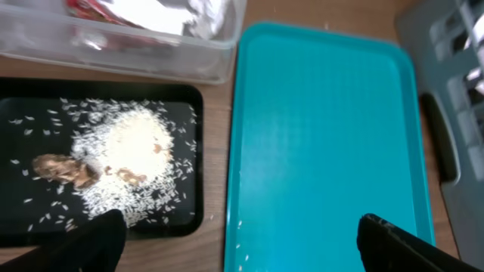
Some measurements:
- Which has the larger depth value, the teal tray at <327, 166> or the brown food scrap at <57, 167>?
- the teal tray
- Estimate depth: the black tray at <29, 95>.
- roughly 30.9 cm
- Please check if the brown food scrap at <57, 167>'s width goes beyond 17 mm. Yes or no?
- yes
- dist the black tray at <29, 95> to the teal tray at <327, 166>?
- roughly 41.1 cm
